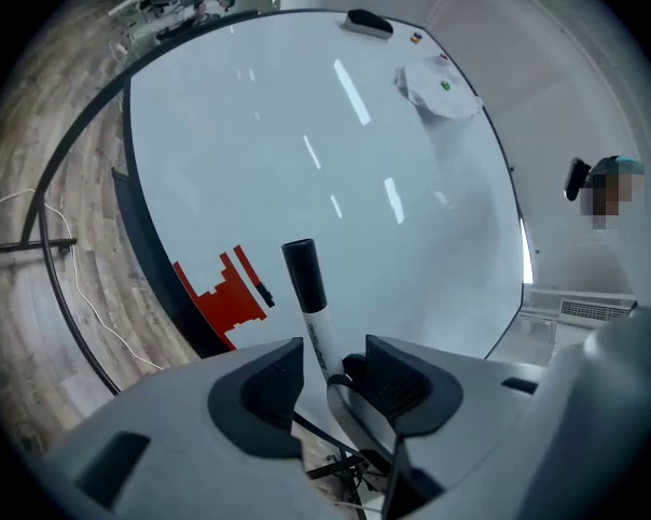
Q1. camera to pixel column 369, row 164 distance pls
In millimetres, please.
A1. 220

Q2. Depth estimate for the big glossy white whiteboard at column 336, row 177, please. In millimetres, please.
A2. 213

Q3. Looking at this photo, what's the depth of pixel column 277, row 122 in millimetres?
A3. 185

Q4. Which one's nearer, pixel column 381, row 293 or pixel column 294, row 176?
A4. pixel column 294, row 176

